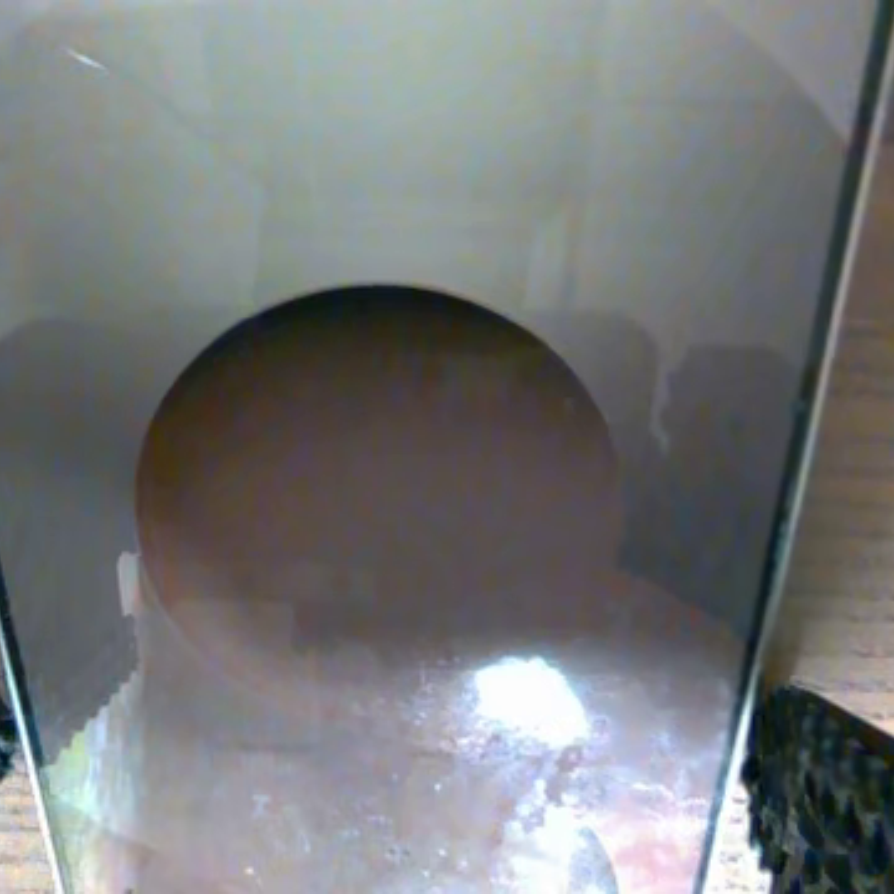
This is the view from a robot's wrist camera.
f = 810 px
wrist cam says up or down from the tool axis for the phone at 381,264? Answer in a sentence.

I'd say up.

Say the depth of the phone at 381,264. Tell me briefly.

7.1 centimetres, roughly.

